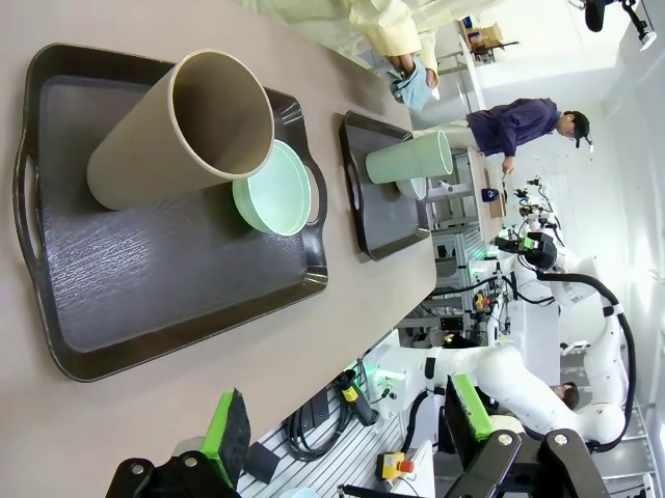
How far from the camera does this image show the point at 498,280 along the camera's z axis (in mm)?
2542

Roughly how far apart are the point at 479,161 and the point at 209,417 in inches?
96.24

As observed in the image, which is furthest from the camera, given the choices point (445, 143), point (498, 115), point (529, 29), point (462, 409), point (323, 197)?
point (529, 29)

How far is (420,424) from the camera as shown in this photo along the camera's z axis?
3.763ft

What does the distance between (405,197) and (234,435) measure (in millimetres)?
859

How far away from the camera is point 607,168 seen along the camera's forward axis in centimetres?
363.3

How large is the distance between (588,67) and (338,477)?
4.22 metres

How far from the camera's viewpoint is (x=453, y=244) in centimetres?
235.0

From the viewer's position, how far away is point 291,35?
568 millimetres

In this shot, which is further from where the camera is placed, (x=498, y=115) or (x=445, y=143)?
(x=498, y=115)

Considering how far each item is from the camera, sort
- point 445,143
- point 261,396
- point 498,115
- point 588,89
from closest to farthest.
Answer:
point 261,396, point 445,143, point 498,115, point 588,89

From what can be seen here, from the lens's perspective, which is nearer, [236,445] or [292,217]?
[236,445]

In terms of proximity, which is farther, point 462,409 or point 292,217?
point 292,217

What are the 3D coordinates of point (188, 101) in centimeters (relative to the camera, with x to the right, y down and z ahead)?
(-10.8, -11.7, 25.5)

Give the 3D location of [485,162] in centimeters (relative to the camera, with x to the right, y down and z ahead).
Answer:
(115.4, -70.2, 262.0)

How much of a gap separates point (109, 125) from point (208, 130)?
115 mm

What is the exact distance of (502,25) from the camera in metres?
3.74

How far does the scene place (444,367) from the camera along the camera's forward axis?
2.990 ft

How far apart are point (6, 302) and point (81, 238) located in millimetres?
88

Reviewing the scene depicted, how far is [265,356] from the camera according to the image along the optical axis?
459 mm

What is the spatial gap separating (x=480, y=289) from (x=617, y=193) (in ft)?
9.60

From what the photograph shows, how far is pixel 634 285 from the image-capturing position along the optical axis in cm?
353.2

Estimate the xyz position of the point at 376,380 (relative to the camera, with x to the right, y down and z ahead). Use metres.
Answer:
(0.120, 0.336, 0.976)
